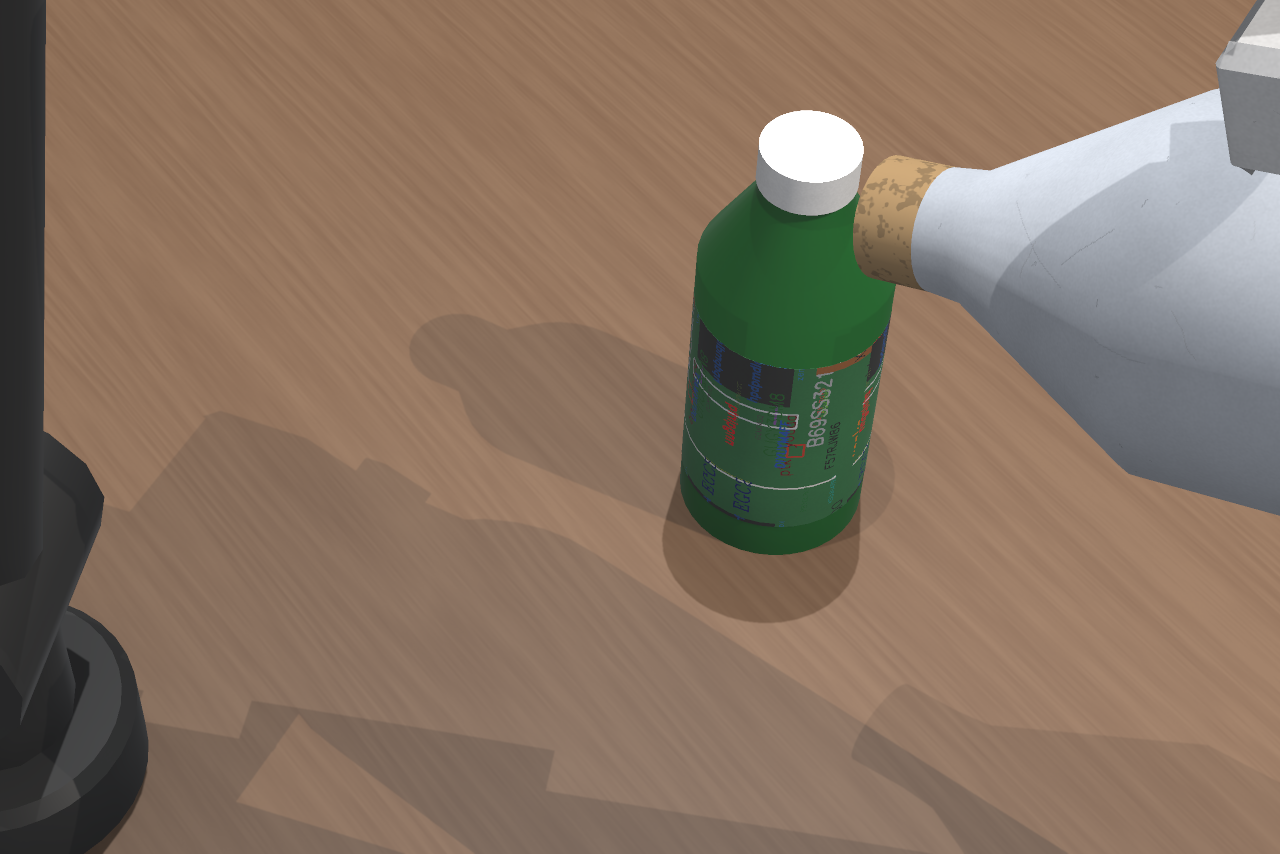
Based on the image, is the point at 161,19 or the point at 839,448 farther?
the point at 161,19

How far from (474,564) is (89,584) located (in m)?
0.12

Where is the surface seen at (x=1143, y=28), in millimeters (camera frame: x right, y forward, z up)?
(202, 958, 160)

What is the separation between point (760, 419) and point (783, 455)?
0.057 feet

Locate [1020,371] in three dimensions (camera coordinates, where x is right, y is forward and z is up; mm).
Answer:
(133, 836, 19)

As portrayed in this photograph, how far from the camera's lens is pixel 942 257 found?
1.794ft

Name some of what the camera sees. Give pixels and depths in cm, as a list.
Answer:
- bottle (784, 348): 70.4 cm

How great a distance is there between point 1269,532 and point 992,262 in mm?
303

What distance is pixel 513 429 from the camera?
0.81m

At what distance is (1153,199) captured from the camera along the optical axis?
0.49 m

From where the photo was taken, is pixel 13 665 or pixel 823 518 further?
pixel 823 518

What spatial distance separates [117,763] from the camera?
686 millimetres

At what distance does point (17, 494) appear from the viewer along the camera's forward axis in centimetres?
59.4

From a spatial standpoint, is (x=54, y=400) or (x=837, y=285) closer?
(x=837, y=285)

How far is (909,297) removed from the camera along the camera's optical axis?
85.7 cm

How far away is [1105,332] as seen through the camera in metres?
0.49

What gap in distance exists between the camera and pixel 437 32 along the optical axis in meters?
0.94

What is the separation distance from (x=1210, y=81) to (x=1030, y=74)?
7.1cm
